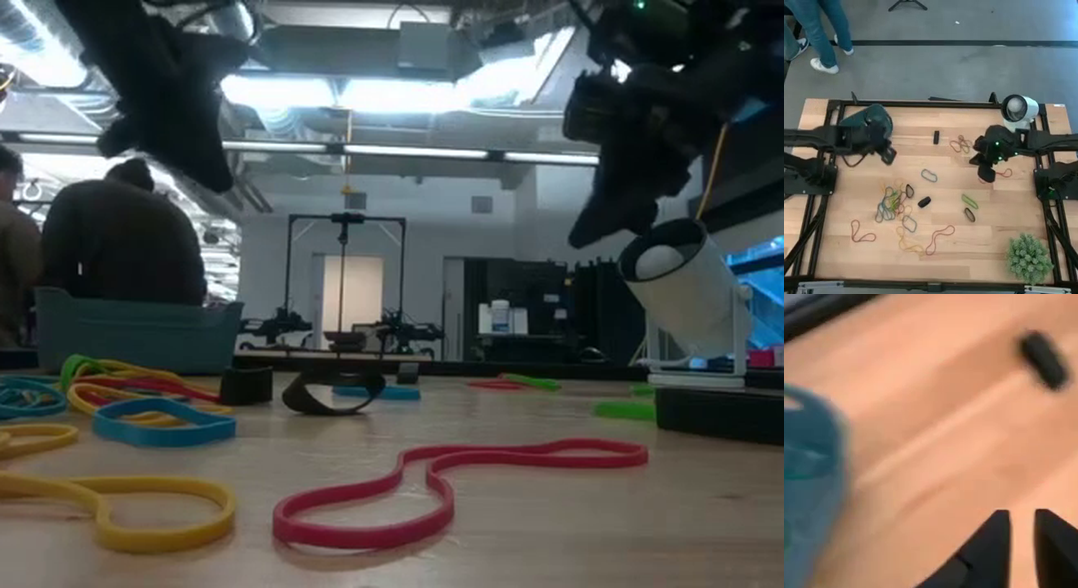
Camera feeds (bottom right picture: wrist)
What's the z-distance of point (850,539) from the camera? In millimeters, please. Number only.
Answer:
271
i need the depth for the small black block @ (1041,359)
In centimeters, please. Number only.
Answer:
31.8
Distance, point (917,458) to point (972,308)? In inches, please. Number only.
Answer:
6.6
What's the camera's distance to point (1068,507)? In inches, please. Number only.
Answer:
10.9
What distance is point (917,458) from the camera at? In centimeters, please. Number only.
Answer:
29.7
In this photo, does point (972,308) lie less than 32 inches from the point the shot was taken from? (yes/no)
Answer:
Yes.
